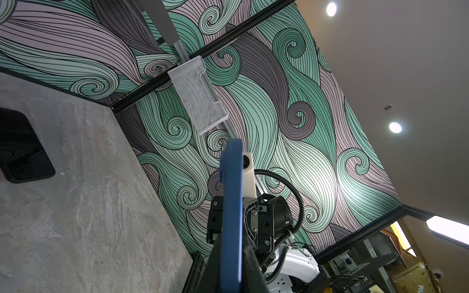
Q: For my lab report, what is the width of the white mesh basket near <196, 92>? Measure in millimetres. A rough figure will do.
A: 141 mm.
